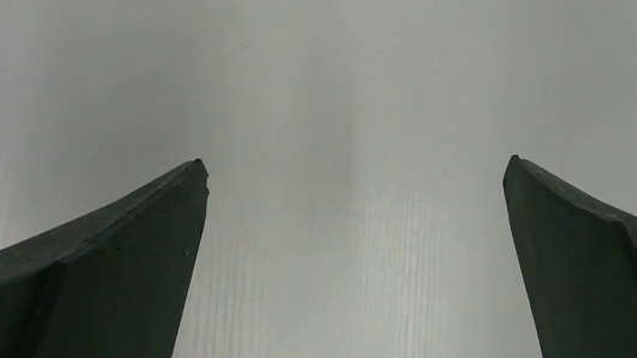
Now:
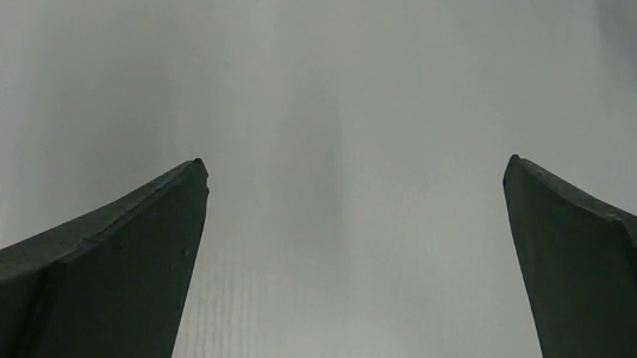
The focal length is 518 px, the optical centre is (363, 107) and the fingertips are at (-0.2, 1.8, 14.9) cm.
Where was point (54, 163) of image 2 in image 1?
[59, 148]
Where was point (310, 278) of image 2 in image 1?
[321, 270]
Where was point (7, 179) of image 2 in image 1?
[10, 163]
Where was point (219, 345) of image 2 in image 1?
[229, 337]
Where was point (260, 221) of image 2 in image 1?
[271, 213]
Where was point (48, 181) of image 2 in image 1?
[54, 167]
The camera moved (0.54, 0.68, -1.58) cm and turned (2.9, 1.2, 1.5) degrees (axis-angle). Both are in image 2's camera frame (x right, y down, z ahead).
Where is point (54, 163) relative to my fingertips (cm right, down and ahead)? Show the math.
Same point in image 1: (59, 148)
Lens distortion: small
With the camera's turn undone = (59, 148) rotated by (-2.9, -1.2, -1.5) degrees = (44, 183)
Shift in y = 183 - 163 = 20 px
Pixels from centre = 183 - 107 = 76 px
Depth = (focal length · move down - pixels from centre · move ahead) / shift = (518 · 0.68 - 76 · (-1.58)) / 20 = (352.24 - (-120.08)) / 20 = 472.32 / 20 = 23.6 cm
Right of the camera ≈ -14.3 cm
Down from the camera ≈ 2.6 cm
From the fingertips = (right, down, depth) - fingertips = (-14.3, 2.6, 23.6) - (-0.2, 1.8, 14.9) = (-14.1, 0.8, 8.7) cm
Between the fingers? no
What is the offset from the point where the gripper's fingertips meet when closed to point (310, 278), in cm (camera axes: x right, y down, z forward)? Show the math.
Same point in image 1: (321, 270)
Lens distortion: small
With the camera's turn undone = (321, 270) rotated by (-2.9, -1.2, -1.5) degrees = (314, 301)
Shift in y = 301 - 278 = 23 px
Pixels from centre = 301 - 107 = 194 px
Depth = (focal length · move down - pixels from centre · move ahead) / shift = (518 · 0.68 - 194 · (-1.58)) / 23 = (352.24 - (-306.52)) / 23 = 658.76 / 23 = 28.6 cm
Right of the camera = (x - centre x) · depth / focal length = (310 - 363) · 28.6 / 518 = -2.9 cm
Down from the camera = (y - centre y) · depth / focal length = (278 - 107) · 28.6 / 518 = 9.4 cm
From the fingertips = (right, down, depth) - fingertips = (-2.9, 9.4, 28.6) - (-0.2, 1.8, 14.9) = (-2.7, 7.6, 13.7) cm
Between the fingers? no
